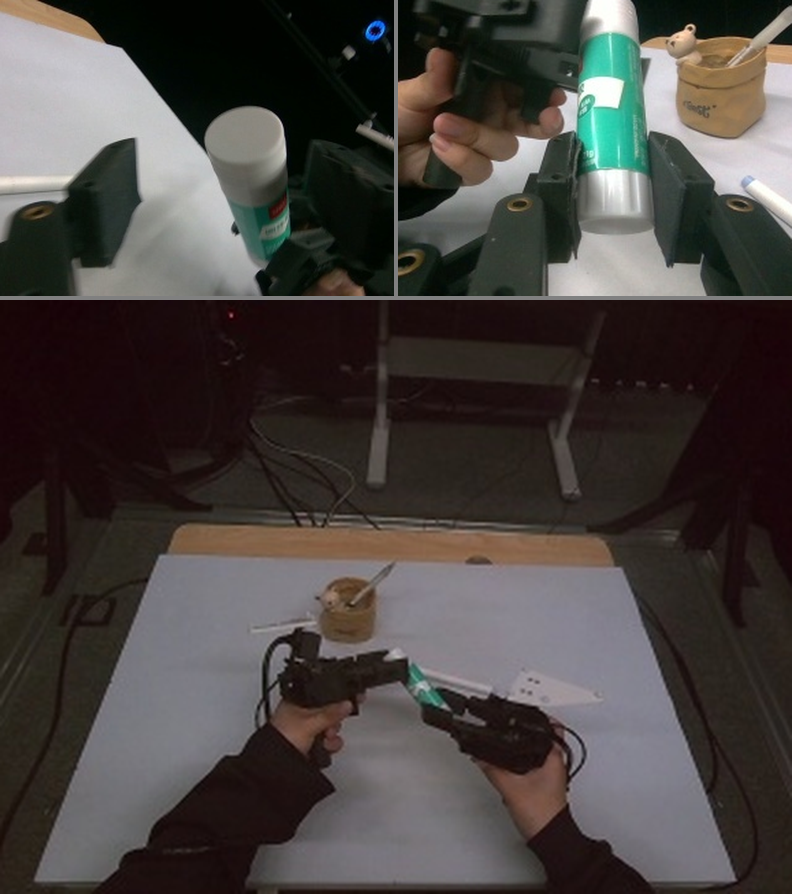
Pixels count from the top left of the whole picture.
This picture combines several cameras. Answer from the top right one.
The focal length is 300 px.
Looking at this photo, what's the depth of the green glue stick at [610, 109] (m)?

Roughly 0.087 metres

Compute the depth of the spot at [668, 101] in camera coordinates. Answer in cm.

Roughly 38.6 centimetres

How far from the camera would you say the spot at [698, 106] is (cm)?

Roughly 29.4 centimetres

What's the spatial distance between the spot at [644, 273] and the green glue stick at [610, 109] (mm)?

Roughly 161 millimetres

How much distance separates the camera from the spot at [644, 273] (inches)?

Roughly 8.3 inches

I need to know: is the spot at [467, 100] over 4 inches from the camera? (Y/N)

Y

